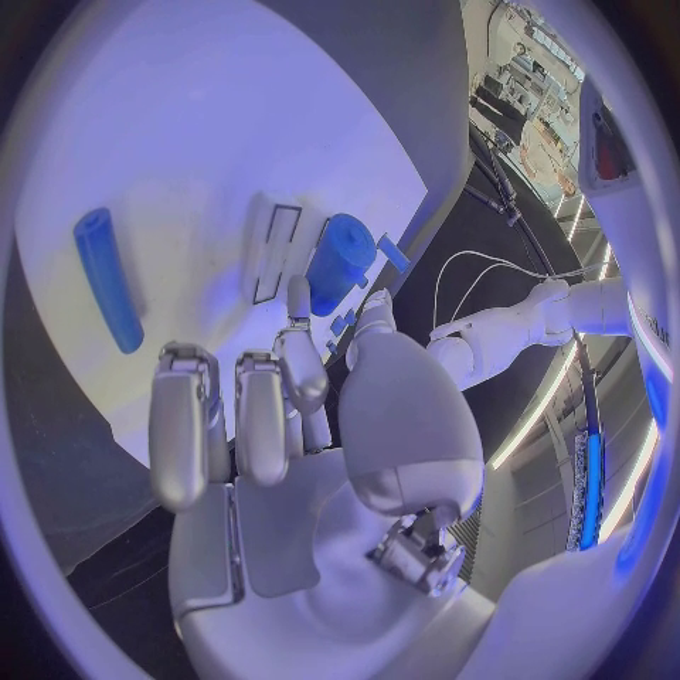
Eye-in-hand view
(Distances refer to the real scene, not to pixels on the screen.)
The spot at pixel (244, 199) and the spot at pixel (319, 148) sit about two inches from each other.
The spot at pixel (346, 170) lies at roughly four inches from the camera.
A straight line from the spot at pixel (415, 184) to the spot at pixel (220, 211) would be nine inches long.
